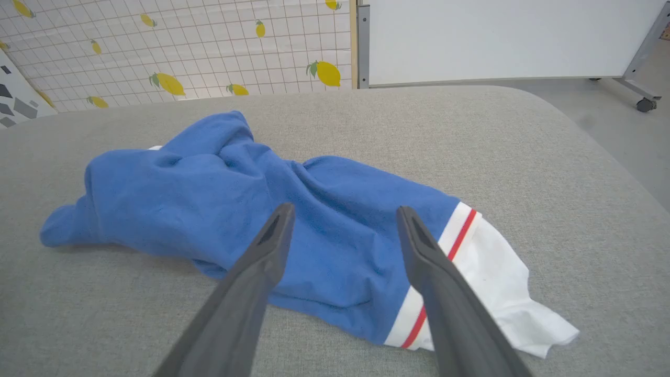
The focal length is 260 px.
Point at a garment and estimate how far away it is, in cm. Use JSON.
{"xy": [235, 204], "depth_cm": 18.9}
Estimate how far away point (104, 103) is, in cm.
91.6
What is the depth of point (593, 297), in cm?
19.2
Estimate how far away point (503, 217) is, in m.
0.239
